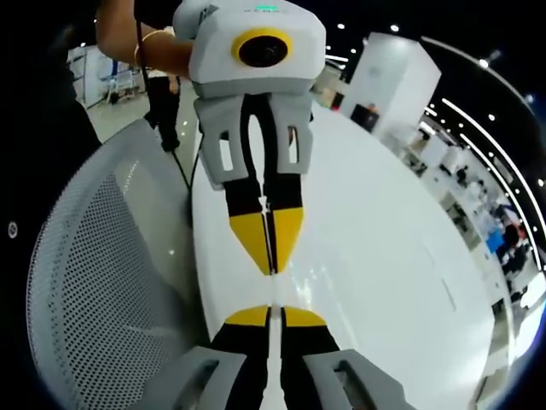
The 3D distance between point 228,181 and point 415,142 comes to 277.3 cm.
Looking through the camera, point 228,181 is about 11.1 cm away.
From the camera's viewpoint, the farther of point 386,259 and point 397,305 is point 386,259.
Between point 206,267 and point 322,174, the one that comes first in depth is point 206,267.
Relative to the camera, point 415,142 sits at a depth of 175.0 cm.
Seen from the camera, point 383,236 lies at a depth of 37.2 cm.
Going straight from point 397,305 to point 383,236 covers 17.2 cm.
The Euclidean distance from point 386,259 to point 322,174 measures 27.3 cm.
